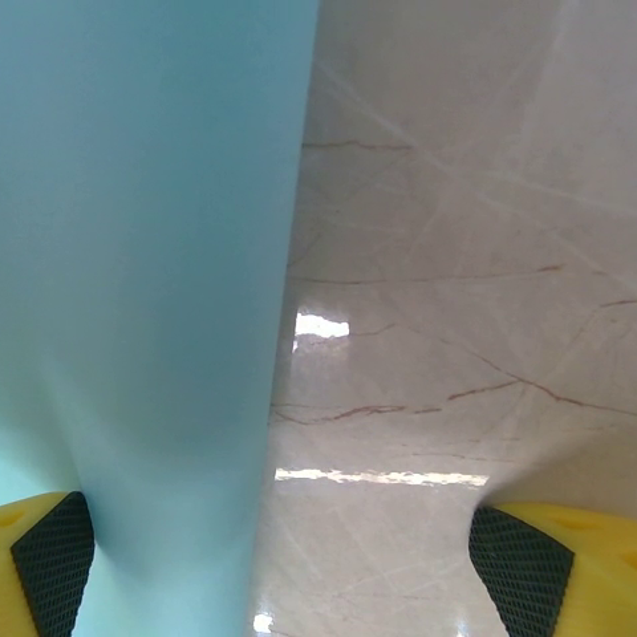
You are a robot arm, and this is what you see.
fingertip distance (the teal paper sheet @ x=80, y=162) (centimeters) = 6.7
